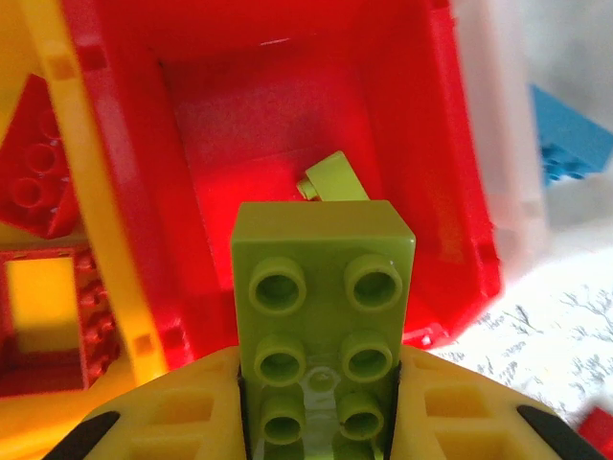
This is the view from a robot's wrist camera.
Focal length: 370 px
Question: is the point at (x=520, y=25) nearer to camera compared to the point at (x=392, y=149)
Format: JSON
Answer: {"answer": false}

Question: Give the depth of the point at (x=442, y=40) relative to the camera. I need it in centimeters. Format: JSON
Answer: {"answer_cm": 12.5}

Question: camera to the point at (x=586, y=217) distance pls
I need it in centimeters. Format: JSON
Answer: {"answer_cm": 22.5}

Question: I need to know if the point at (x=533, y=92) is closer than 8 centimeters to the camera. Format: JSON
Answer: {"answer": false}

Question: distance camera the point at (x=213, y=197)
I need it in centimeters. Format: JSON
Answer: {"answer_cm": 19.2}

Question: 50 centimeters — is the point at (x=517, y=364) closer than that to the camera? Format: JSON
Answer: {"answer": true}

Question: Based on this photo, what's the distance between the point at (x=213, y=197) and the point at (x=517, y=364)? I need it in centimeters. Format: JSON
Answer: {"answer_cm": 20.7}

